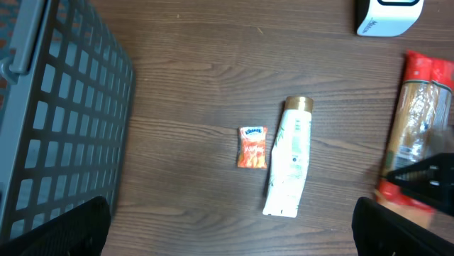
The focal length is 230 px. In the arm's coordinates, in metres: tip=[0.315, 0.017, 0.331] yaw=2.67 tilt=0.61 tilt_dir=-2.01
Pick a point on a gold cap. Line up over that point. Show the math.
Gold cap: pixel (296, 102)
Where the gripper would land: (230, 174)
Error right in the image ≈ 0.117 m
Error up in the image ≈ 0.127 m
Image right, in the arm's axes = (cos(yaw), sin(yaw)) = (cos(2.67), sin(2.67)) = (-0.891, 0.454)
Image up, in the arm's axes = (-sin(yaw), cos(yaw)) = (-0.454, -0.891)
Move = error right × image right + error up × image up = 0.117 × (-0.891, 0.454) + 0.127 × (-0.454, -0.891) = (-0.162, -0.060) m
New position = tip + move = (0.315, 0.017) + (-0.162, -0.060) = (0.153, -0.043) m
Length of the move = √((-0.162)² + (-0.060)²) = 0.173 m
Lined up to begin with (within 0.02 m)? 0.173 ≥ 0.02, so no
